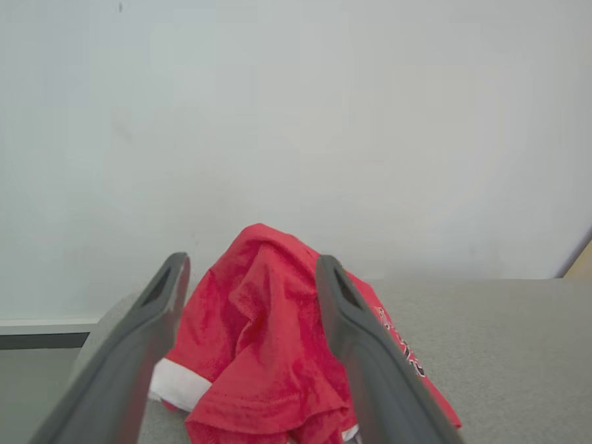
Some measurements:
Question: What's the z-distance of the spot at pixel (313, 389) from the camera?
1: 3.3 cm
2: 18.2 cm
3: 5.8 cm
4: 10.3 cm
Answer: 2

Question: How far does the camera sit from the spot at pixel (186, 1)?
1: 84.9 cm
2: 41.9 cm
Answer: 2

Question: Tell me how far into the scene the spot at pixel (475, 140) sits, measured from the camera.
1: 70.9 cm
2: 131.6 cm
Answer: 1

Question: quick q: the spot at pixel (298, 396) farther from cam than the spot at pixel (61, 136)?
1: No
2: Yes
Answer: 1

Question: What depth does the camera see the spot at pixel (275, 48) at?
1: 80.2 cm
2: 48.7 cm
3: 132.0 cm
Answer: 2

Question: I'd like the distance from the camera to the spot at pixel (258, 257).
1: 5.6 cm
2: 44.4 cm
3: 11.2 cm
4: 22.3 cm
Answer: 4

